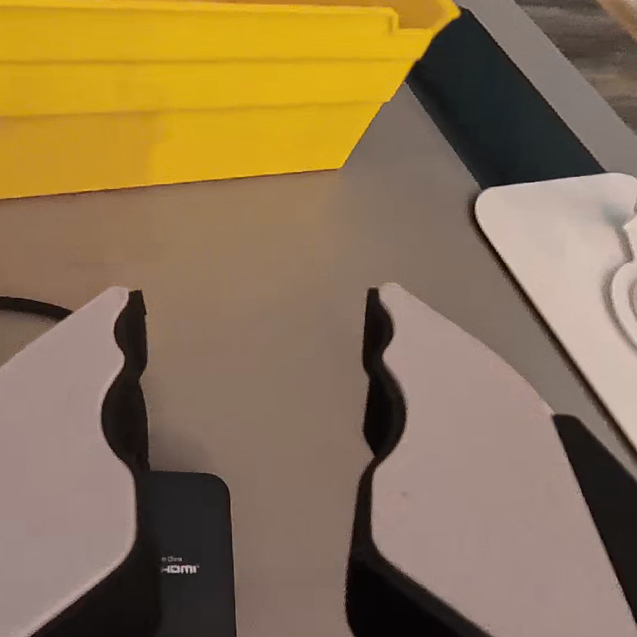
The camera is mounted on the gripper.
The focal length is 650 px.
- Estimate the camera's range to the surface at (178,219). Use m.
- Close to 0.306 m.
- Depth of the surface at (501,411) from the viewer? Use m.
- Roughly 0.097 m.
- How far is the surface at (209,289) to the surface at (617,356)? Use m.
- The distance is about 0.214 m.
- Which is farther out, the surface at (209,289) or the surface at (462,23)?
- Farther: the surface at (462,23)
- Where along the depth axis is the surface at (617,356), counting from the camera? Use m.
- 0.353 m, roughly.
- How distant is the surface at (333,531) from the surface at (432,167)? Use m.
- Best guess: 0.237 m.
